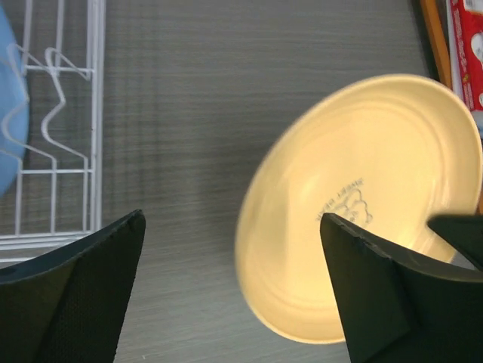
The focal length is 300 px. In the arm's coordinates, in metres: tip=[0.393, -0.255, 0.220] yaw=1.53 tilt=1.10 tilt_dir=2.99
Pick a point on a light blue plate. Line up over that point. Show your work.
Light blue plate: at (12, 96)
Spot straight below the gripper: (197, 234)
Gap right in the image ≈ -0.185 m
Gap up in the image ≈ 0.128 m
Image right, in the arm's axes = (cos(yaw), sin(yaw)) = (cos(1.53), sin(1.53)) = (0.041, 0.999)
Image up, in the arm's axes = (-sin(yaw), cos(yaw)) = (-0.999, 0.041)
Move = gap right · image right + gap up · image up = -0.185 · (0.041, 0.999) + 0.128 · (-0.999, 0.041) = (-0.135, -0.180) m
Goal = tip + move = (0.393, -0.255) + (-0.135, -0.180) = (0.258, -0.435) m
Distance to move = √((-0.135)² + (-0.180)²) = 0.225 m
Already lined up (within 0.02 m)? 0.225 ≥ 0.02, so no
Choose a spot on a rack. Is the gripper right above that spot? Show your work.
Rack: at (50, 208)
Spot straight below the gripper: (197, 234)
Gap right in the image ≈ -0.152 m
Gap up in the image ≈ 0.026 m
Image right, in the arm's axes = (cos(yaw), sin(yaw)) = (cos(1.53), sin(1.53)) = (0.041, 0.999)
Image up, in the arm's axes = (-sin(yaw), cos(yaw)) = (-0.999, 0.041)
Move = gap right · image right + gap up · image up = -0.152 · (0.041, 0.999) + 0.026 · (-0.999, 0.041) = (-0.032, -0.151) m
Goal = tip + move = (0.393, -0.255) + (-0.032, -0.151) = (0.361, -0.406) m
Distance to move = √((-0.032)² + (-0.151)²) = 0.154 m
Lined up (within 0.02 m)? 0.154 ≥ 0.02, so no
